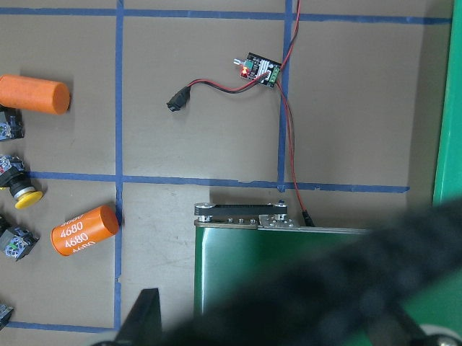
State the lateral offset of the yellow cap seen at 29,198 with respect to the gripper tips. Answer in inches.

The arm's lateral step to align the jaws with the yellow cap seen at 29,198 is 12.0 inches left.

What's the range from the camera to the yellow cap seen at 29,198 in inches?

The scene depth at the yellow cap seen at 29,198 is 18.7 inches.

